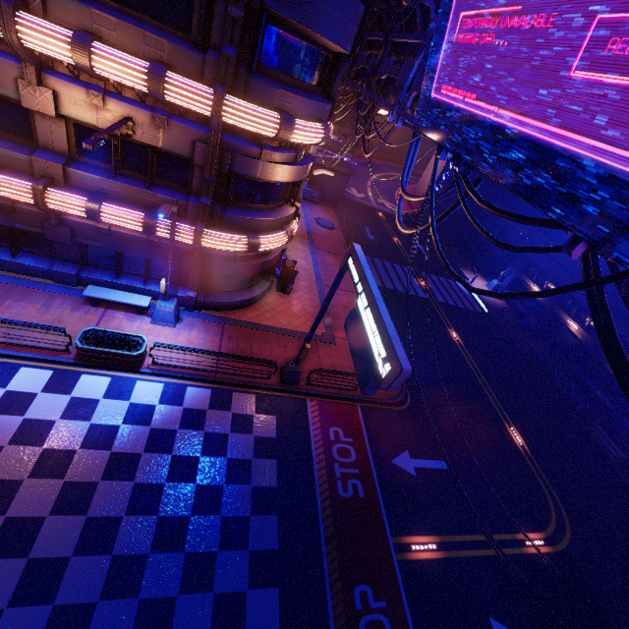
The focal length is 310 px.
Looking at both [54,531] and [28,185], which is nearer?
[54,531]

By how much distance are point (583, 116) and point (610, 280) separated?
7.92ft

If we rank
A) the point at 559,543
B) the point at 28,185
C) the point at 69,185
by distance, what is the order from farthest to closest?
the point at 559,543 > the point at 69,185 > the point at 28,185

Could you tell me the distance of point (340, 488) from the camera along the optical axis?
467 inches

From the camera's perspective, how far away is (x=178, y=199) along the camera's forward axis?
39.9 ft

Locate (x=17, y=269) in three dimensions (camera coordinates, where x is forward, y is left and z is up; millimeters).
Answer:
(13352, 12621, 1898)

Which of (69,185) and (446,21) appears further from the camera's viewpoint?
(69,185)

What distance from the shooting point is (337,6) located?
31.6 feet

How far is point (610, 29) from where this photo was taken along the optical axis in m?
4.16

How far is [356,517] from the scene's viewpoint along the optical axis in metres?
11.3

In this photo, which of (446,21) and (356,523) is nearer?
(446,21)

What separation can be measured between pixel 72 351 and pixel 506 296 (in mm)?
14150

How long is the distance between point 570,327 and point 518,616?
22367 millimetres

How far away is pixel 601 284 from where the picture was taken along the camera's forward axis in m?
4.54

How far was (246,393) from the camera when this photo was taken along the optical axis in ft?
44.0

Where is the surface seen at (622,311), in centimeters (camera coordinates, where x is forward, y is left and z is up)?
(2256, -2210, 25)

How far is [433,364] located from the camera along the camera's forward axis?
19875mm

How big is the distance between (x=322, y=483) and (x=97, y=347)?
9.72 metres

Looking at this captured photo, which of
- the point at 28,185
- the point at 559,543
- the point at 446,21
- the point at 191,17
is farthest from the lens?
the point at 559,543

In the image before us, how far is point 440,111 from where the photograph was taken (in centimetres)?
841

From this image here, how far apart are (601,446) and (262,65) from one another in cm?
2673

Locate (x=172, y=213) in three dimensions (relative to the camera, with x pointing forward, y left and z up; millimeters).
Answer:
(11438, 5165, 3664)

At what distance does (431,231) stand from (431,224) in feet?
0.72
